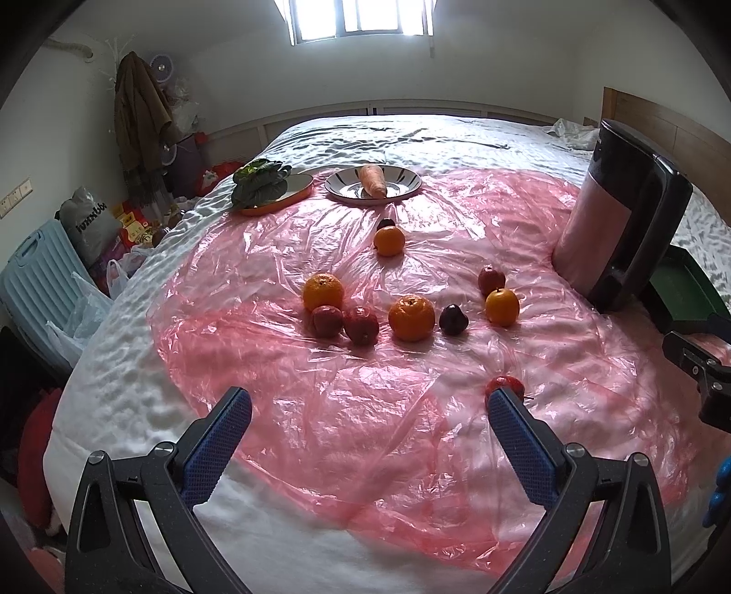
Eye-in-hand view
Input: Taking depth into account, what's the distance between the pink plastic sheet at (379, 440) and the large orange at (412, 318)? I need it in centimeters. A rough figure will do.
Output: 11 cm.
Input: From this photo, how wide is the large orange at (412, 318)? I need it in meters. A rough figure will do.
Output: 0.04 m.
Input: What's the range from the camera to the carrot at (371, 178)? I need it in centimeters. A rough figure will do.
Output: 47 cm.
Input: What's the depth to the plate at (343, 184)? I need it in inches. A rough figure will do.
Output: 22 in.
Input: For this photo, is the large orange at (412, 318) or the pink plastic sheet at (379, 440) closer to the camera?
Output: The pink plastic sheet.
